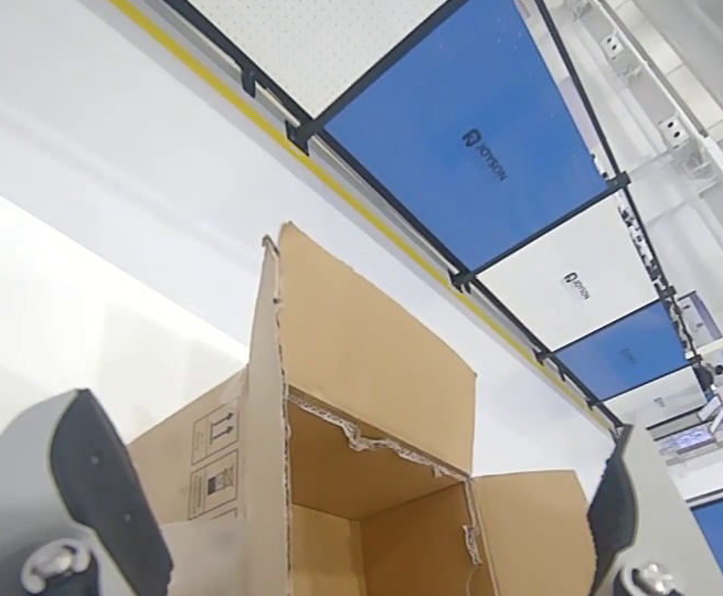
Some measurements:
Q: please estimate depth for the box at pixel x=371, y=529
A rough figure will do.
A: It's roughly 0.6 m from the lens.
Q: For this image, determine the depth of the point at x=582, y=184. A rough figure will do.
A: Somewhere near 2.9 m.
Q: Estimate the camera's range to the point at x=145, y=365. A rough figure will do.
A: Somewhere near 0.5 m.
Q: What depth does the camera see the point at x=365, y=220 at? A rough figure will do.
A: Estimated at 2.8 m.
